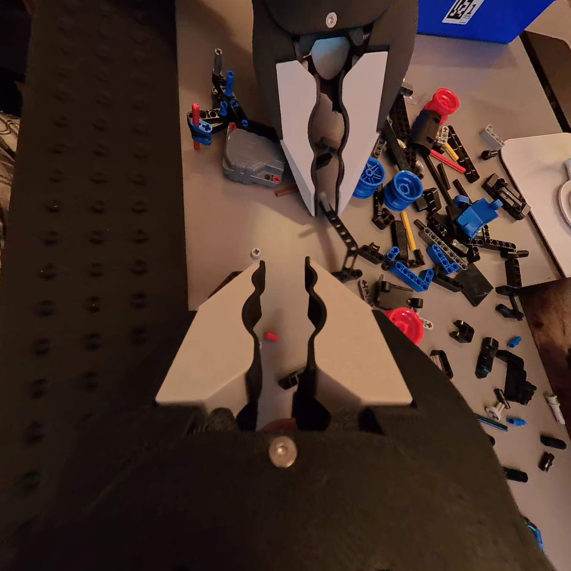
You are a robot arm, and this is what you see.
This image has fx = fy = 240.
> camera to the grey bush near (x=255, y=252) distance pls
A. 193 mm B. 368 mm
A.
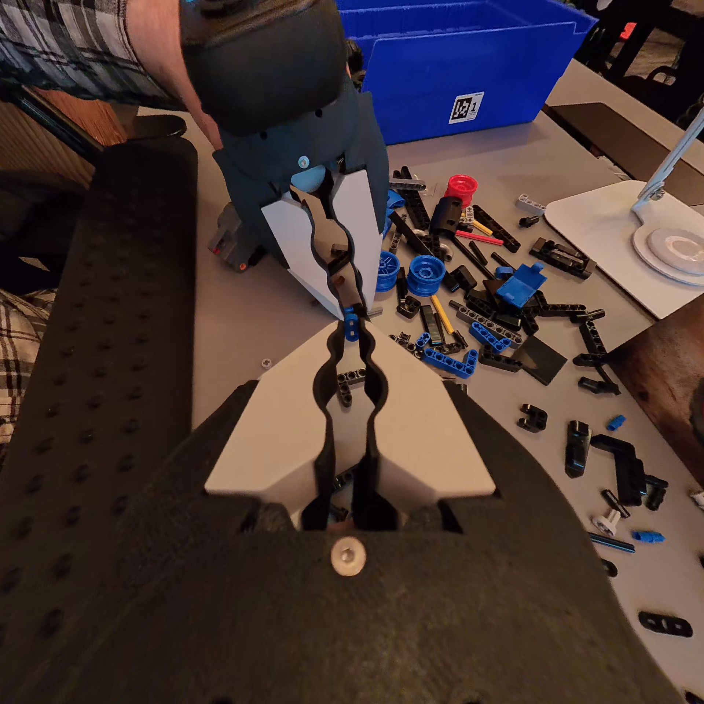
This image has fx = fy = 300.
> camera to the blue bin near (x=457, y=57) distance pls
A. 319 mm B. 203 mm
A.
